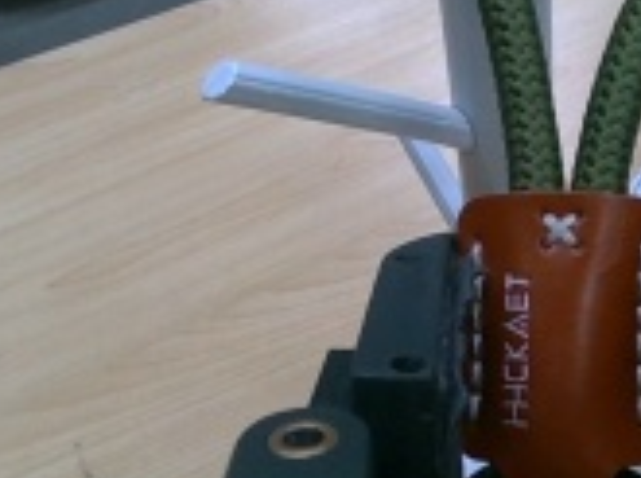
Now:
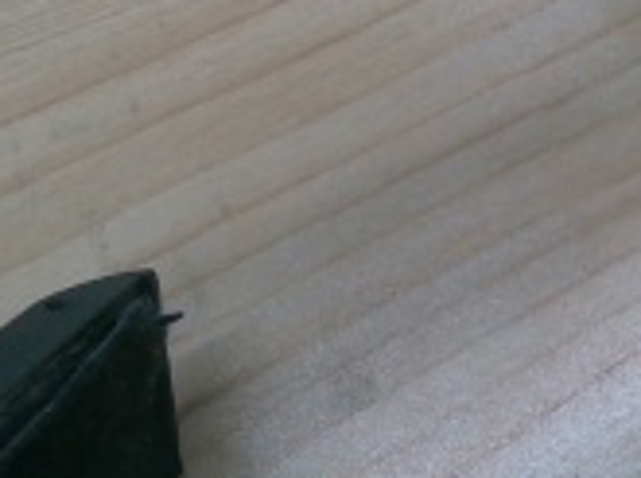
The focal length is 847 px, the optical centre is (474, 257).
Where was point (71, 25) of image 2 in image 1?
out of view
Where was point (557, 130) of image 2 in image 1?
out of view
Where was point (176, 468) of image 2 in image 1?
out of view
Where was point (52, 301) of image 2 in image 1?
on the gripper
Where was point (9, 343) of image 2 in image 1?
on the gripper
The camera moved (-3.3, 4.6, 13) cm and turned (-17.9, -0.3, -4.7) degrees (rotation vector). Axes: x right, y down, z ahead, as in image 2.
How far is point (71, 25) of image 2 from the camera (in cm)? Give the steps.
In image 1: out of view, so can't triangulate
Depth ≈ 12.4 cm
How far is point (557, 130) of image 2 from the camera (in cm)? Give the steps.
In image 1: out of view, so can't triangulate
Depth ≈ 11.6 cm
